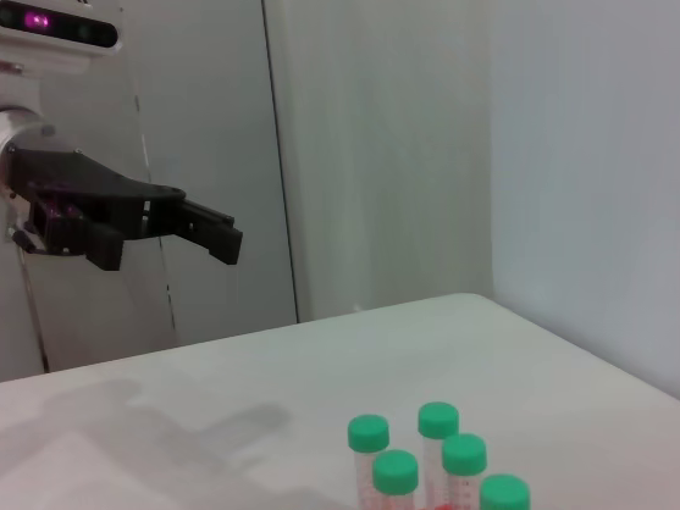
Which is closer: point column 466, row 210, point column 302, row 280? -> Point column 466, row 210.
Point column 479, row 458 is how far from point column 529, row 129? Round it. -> 51cm.
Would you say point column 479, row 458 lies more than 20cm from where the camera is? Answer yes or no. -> Yes.
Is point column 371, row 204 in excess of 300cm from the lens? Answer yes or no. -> No.
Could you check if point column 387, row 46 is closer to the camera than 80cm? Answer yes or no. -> No.
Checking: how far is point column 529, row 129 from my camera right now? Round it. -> 79cm.
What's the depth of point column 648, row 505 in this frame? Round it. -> 50cm.
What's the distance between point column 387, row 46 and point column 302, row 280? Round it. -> 91cm.
